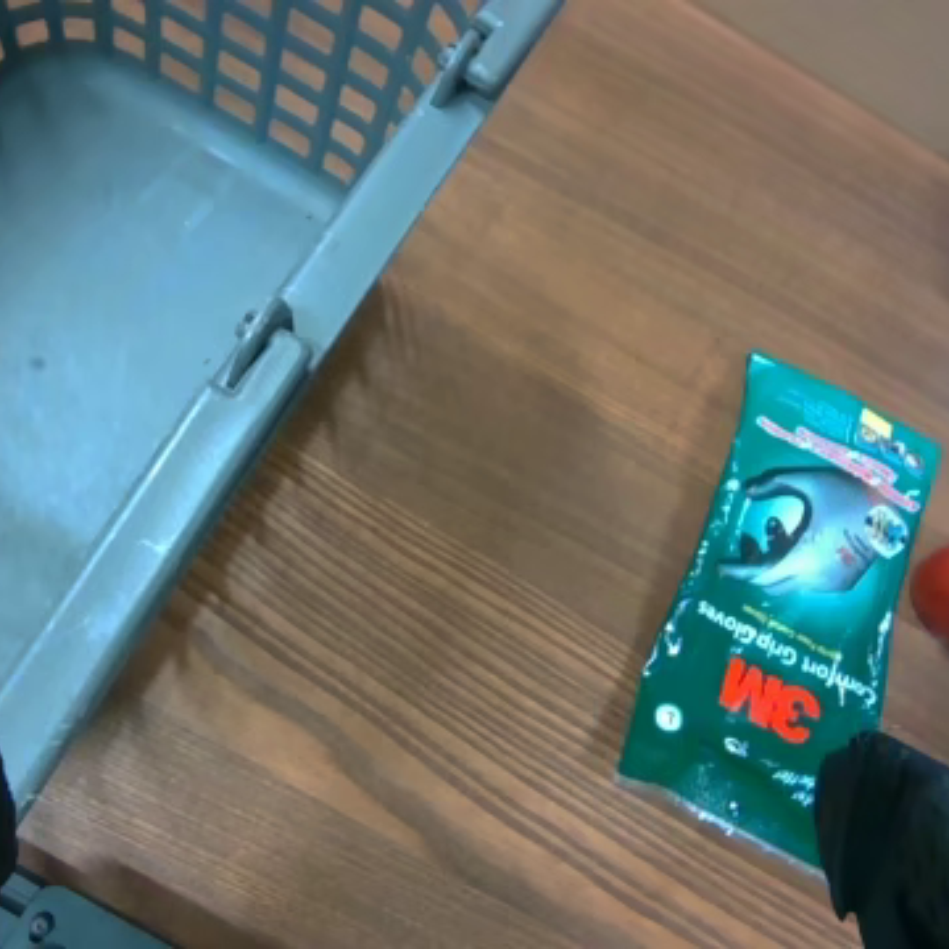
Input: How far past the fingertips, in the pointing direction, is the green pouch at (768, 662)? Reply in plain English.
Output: For the fingertips to be even with the green pouch at (768, 662), the arm must advance 30.9 cm.
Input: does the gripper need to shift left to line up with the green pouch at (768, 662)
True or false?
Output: false
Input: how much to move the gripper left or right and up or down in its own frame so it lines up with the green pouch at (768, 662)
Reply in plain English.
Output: Aligning the claw with the green pouch at (768, 662) in gripper coordinates takes 18.9 cm right and 22.8 cm down.
